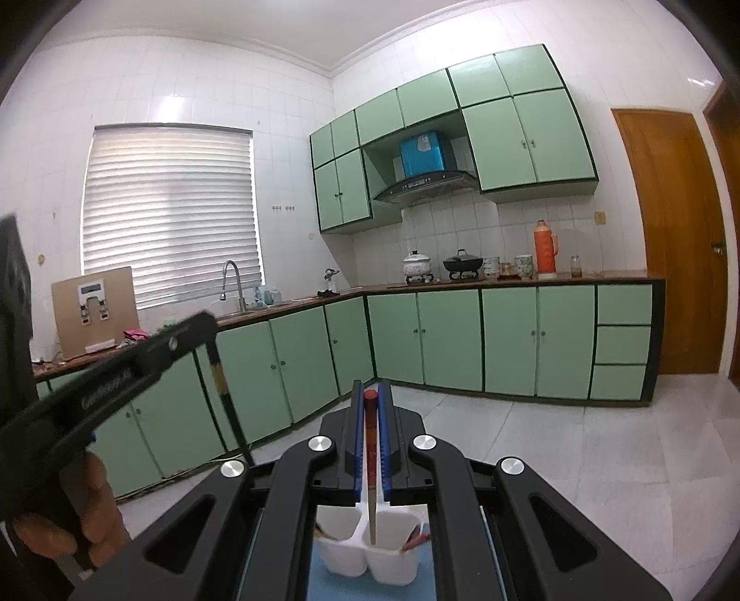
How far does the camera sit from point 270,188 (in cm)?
220.0

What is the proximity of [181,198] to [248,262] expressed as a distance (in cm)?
76.2

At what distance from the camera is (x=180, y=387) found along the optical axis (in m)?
1.197

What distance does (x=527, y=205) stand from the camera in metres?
1.812

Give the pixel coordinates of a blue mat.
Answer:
(324, 587)

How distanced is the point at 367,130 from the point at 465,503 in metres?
2.544

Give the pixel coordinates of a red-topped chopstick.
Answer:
(370, 463)

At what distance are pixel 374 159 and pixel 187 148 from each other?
1.607m

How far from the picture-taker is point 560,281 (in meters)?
1.330

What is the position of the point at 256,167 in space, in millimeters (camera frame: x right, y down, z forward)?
(-979, -1270, 2075)

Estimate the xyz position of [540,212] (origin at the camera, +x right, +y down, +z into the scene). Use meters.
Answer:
(1.284, -0.766, 1.757)

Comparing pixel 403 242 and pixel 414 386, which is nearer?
pixel 414 386

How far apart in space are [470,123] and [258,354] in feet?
6.607

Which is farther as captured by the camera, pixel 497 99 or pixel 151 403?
pixel 497 99

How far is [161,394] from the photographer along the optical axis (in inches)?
43.63

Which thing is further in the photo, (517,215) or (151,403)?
(517,215)

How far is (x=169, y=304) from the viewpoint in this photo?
62.70 inches

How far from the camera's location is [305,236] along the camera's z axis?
250.1 cm

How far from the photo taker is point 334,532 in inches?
11.96
